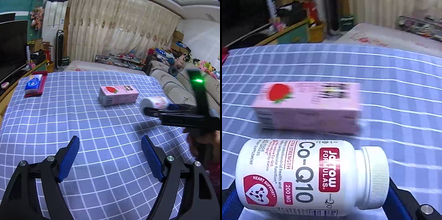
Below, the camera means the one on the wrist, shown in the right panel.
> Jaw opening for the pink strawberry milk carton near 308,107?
57 mm
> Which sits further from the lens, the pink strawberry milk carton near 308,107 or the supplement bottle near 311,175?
The pink strawberry milk carton
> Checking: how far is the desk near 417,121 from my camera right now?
195 mm
